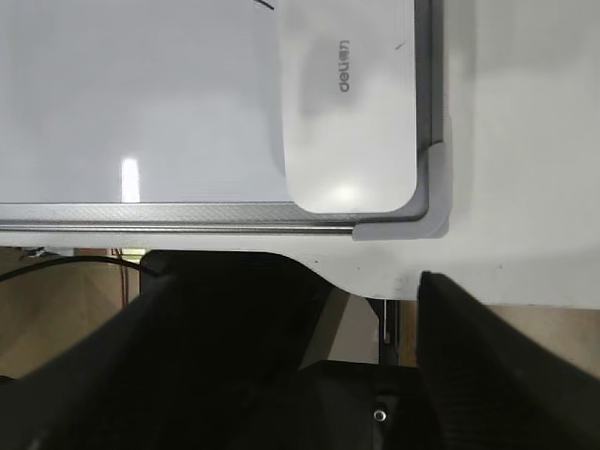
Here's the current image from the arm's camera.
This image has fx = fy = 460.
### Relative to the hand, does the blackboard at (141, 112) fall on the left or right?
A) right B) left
B) left

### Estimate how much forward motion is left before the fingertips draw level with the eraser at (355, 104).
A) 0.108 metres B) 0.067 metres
A) 0.108 metres

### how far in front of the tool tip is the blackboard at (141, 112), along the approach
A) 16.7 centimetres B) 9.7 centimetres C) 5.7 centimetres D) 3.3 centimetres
A) 16.7 centimetres

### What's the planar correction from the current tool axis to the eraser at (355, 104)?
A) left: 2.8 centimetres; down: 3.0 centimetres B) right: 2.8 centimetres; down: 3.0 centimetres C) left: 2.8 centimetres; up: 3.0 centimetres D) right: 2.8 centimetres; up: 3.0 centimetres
D) right: 2.8 centimetres; up: 3.0 centimetres

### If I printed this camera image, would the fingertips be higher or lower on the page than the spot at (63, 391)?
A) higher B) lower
A) higher

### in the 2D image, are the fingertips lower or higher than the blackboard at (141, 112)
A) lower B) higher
A) lower

